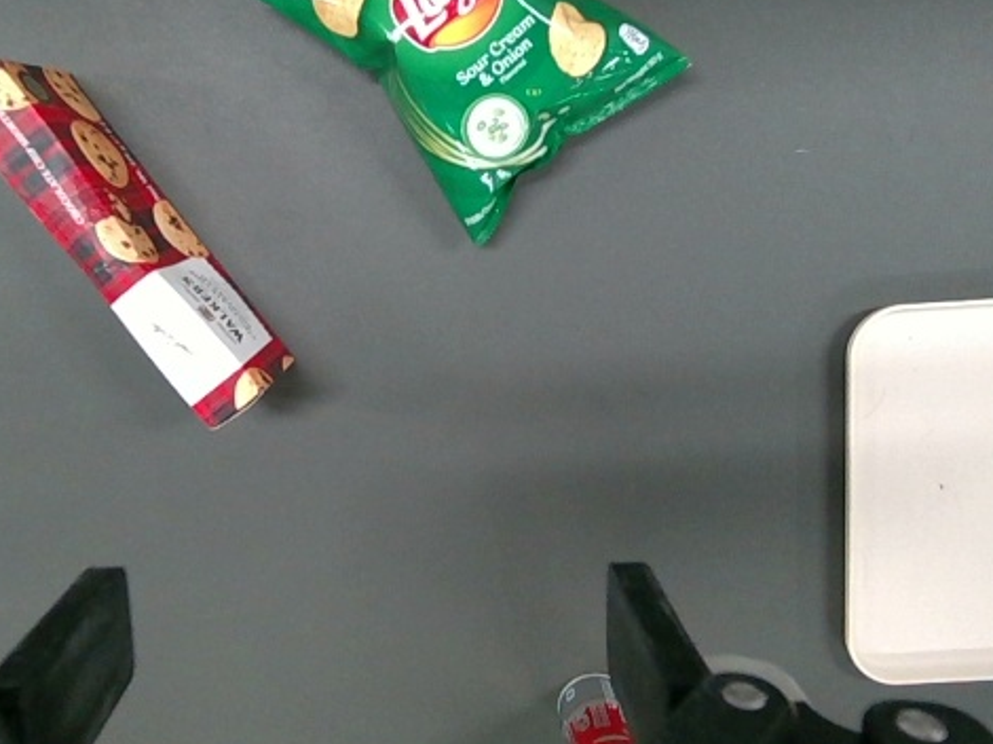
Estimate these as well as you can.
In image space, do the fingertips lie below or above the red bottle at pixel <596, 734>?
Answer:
Above.
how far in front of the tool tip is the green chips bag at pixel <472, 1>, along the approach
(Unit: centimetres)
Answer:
30.8 cm.
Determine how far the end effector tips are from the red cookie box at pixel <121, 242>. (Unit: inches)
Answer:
13.7 in.
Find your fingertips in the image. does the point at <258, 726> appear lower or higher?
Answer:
Lower.
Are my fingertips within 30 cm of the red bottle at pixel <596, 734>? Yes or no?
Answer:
No.
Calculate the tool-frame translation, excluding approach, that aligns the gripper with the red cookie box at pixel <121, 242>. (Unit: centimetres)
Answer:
15.5 cm left; 3.7 cm up.
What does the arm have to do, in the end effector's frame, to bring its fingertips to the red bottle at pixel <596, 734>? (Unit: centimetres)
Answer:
12.5 cm right; 27.7 cm down; 31.4 cm forward.
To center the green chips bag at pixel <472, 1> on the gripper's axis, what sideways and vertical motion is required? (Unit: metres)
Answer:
0.041 m right; 0.167 m up.
